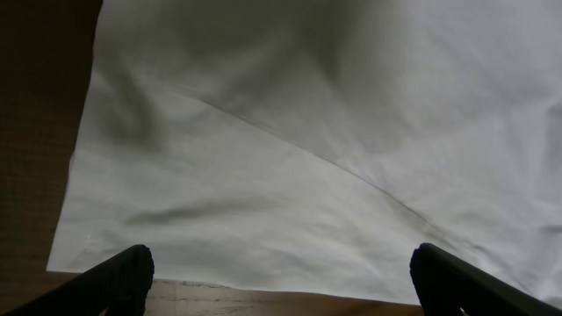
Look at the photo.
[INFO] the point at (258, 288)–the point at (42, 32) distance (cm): 16.5
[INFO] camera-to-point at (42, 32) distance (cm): 11.3
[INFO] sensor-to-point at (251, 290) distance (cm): 17.4
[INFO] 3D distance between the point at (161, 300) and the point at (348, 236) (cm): 11.7
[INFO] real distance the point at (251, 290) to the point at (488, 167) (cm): 18.5
